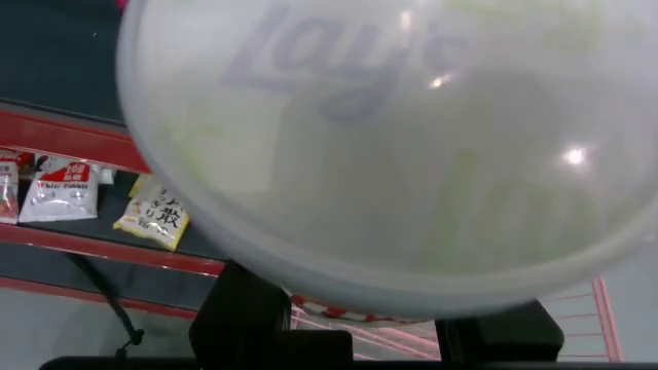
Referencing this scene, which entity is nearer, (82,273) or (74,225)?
(74,225)

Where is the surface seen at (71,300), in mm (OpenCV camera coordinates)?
(-759, 336, 1003)

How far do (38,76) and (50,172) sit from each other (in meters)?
0.439

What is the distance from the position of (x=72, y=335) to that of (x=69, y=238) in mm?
505

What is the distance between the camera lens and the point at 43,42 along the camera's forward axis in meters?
0.349

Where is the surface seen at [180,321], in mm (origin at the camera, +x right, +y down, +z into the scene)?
(-449, 412, 1039)

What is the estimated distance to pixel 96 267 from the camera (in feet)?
3.342

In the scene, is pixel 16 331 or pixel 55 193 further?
pixel 16 331

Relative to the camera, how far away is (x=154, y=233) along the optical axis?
0.668 m

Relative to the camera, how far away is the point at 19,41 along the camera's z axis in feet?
1.133

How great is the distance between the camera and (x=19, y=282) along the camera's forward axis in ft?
3.145

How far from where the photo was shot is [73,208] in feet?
2.182

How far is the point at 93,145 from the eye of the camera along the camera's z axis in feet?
1.058

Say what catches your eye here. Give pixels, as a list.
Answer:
- round can (390,144)

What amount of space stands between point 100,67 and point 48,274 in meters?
0.924

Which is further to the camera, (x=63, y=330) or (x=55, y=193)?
(x=63, y=330)

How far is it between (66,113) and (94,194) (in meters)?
0.440

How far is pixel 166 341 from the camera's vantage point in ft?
3.322
